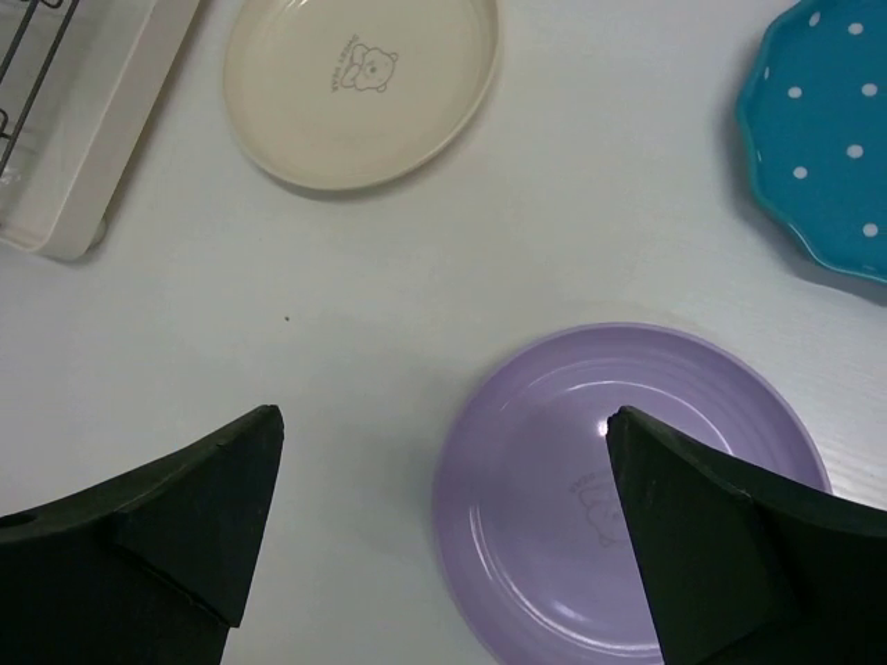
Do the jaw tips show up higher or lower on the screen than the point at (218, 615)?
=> The jaw tips are higher in the picture.
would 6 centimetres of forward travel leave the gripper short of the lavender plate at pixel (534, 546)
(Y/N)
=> N
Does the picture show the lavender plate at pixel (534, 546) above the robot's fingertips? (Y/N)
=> N.
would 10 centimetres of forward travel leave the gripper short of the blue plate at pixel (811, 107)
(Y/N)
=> Y
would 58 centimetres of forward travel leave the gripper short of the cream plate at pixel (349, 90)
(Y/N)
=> N
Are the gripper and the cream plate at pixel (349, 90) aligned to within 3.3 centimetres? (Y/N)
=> N
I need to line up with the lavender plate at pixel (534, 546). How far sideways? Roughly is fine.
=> 5 centimetres to the right to line up with the lavender plate at pixel (534, 546).
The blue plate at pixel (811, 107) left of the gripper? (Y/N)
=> N
